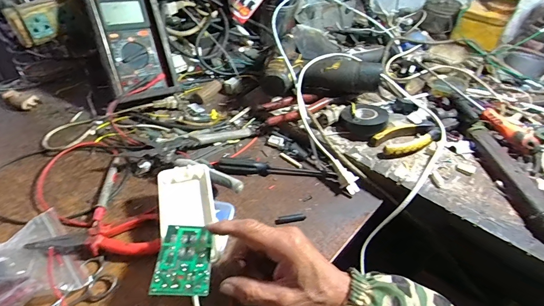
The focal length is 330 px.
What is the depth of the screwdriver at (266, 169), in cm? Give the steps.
Edge pixels: (214, 168), (335, 173)
Real span parallel to the image plane ≈ 17.9 cm
Span in the image = √((335 - 214)² + (173 - 168)²) = 121 px
Depth = focal length · real span / span in the image = 330 · 17.9 / 121 = 48.8 cm
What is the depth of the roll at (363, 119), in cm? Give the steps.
Edge pixels: (338, 121), (388, 121)
Real span parallel to the image plane ≈ 8.1 cm
Span in the image = 388 - 338 = 50 px
Depth = focal length · real span / span in the image = 330 · 8.1 / 50 = 53.5 cm
